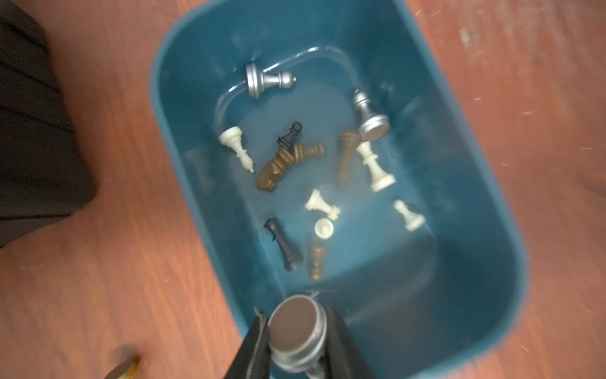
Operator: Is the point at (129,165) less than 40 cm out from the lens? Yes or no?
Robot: yes
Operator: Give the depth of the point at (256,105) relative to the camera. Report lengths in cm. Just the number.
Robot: 19.3
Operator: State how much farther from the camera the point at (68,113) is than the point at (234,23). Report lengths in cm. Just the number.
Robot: 5.9
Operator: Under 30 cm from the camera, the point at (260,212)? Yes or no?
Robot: yes
